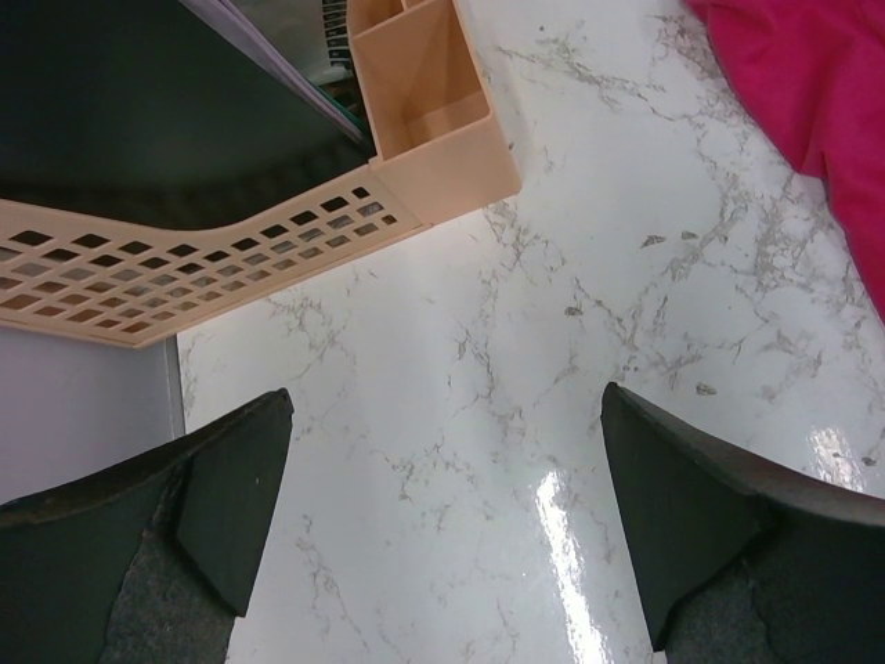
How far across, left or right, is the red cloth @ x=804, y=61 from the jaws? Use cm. Right 20.1 centimetres
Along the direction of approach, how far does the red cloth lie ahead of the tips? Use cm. 23.0 centimetres
